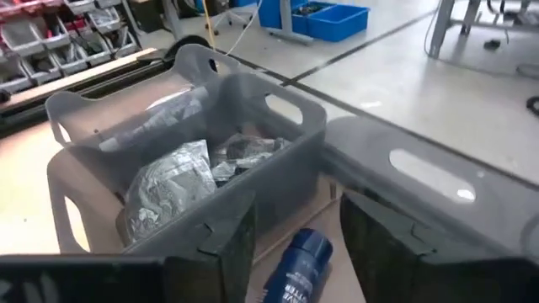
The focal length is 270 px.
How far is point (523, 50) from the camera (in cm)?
228.4
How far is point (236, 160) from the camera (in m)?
0.25
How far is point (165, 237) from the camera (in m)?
0.14
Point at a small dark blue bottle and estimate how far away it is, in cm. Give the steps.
Pixel: (300, 261)
Opposite edges: (280, 261), (321, 282)
Size in the image = √((321 - 280)² + (282 - 261)²) = 46 px
True size ≈ 3.1 cm
Distance from the camera = focal length × true size / size in the image = 270 × 3.1 / 46 = 18.2 cm
